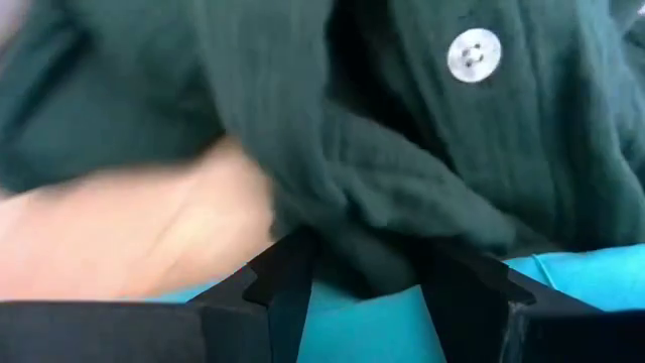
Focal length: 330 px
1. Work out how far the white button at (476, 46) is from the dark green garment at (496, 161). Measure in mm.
It's about 30 mm.
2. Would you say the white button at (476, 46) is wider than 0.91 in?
No.
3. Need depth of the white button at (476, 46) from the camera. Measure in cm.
It's roughly 7 cm from the lens.
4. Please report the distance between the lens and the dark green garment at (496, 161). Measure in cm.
About 8 cm from the camera.
